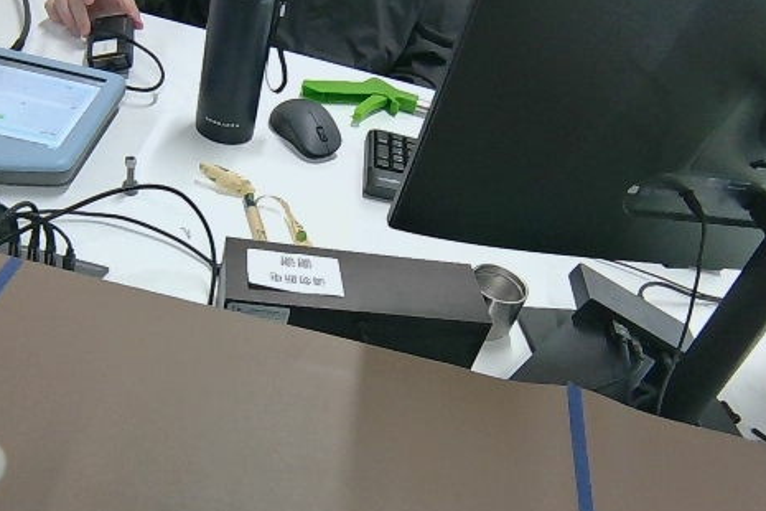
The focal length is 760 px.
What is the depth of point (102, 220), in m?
0.740
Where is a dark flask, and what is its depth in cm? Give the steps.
Pixel: (242, 4)
Edges: (206, 32), (269, 40)
Apparent span = √((269 − 206)² + (40 − 32)²) = 64 px
Physical span ≈ 6.9 cm
Distance from the camera = focal length × physical span / apparent span = 760 × 6.9 / 64 = 81.9 cm
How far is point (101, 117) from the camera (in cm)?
82.0
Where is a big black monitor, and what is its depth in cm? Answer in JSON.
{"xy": [656, 38], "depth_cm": 49.7}
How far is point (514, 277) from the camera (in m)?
0.733
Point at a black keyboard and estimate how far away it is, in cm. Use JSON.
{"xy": [389, 149], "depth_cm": 93.3}
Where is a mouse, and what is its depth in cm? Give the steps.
Pixel: (302, 121)
Edges: (291, 145), (326, 110)
Apparent span = √((326 − 291)² + (145 − 110)²) = 49 px
Physical span ≈ 6.3 cm
Distance from the camera = focal length × physical span / apparent span = 760 × 6.3 / 49 = 97.7 cm
